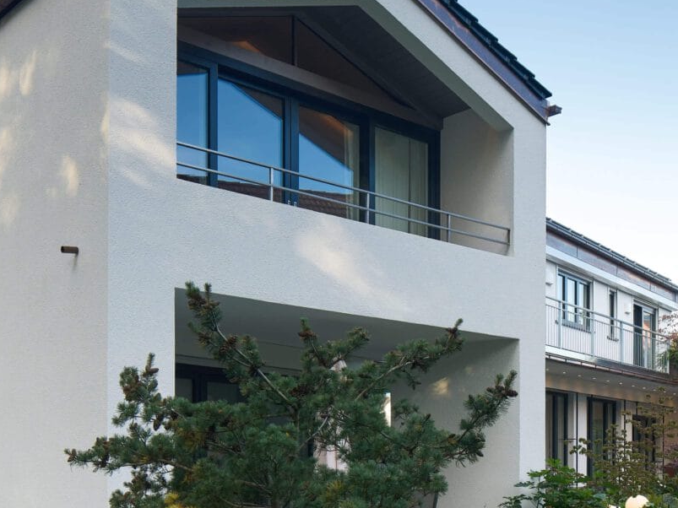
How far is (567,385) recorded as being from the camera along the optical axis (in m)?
21.6

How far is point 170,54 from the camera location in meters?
9.45

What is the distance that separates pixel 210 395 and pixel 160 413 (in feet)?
23.5

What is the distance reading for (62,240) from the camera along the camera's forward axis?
9.41 m

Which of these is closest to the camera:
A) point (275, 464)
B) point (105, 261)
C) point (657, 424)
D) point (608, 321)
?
point (275, 464)

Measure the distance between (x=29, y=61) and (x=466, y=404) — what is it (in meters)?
7.00

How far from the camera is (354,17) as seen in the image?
40.1ft

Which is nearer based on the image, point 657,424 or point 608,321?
point 657,424

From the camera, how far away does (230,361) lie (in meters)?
5.39

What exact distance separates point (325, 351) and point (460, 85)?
7867 mm

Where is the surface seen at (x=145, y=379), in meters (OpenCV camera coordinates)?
(-1.10, 0.71, 5.49)

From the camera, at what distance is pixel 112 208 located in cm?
879

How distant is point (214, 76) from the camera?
11048 mm

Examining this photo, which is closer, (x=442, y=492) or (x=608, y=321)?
(x=442, y=492)

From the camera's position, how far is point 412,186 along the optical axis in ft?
45.3

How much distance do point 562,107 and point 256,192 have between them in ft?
16.2

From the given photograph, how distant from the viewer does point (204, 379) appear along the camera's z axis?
12247mm

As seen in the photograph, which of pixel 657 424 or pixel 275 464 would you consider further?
pixel 657 424

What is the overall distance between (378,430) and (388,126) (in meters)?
8.54

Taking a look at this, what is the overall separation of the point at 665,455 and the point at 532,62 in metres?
9.98

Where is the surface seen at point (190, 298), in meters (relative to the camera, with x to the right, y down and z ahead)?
(-0.85, 0.25, 5.51)

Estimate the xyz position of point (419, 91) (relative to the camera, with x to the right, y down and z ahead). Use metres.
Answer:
(1.13, -2.29, 13.54)

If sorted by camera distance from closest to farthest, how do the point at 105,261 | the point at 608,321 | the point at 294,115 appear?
1. the point at 105,261
2. the point at 294,115
3. the point at 608,321
